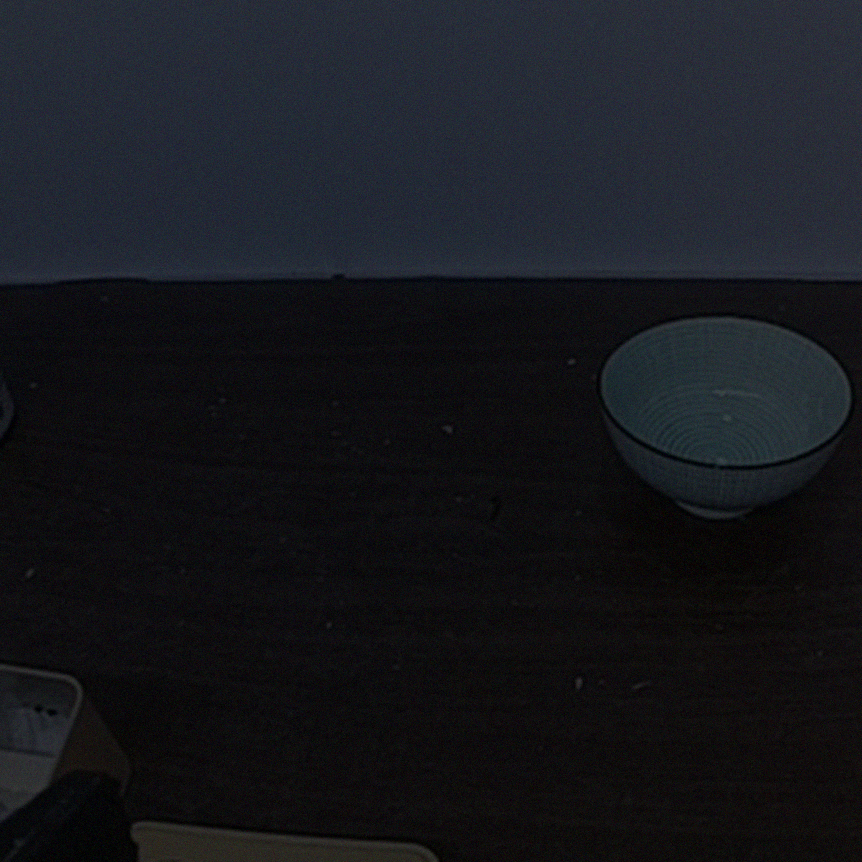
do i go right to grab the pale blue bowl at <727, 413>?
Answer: Yes
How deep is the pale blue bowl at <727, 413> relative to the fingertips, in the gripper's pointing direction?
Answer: About 310 mm
